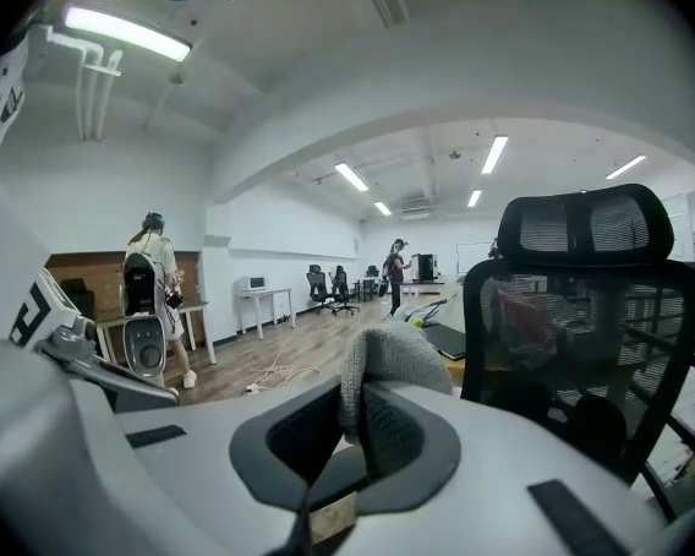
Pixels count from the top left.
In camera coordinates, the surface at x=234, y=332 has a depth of 2.654 meters.
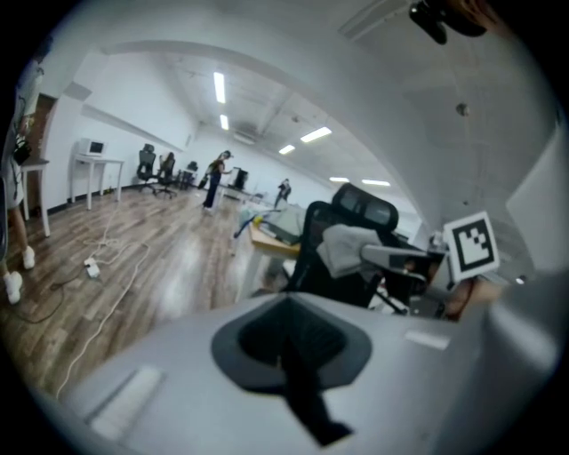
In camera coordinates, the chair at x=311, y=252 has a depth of 0.587 meters.
